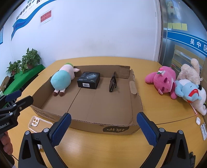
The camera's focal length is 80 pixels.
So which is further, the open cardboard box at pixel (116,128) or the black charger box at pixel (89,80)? The black charger box
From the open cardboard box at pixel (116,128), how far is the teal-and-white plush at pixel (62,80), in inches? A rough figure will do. ~13 inches
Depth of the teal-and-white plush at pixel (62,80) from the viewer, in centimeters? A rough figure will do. ~35 centimeters
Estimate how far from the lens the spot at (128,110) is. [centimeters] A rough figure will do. ~29 centimeters
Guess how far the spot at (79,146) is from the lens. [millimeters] ~196 millimeters
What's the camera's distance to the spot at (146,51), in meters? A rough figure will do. ~0.75 meters
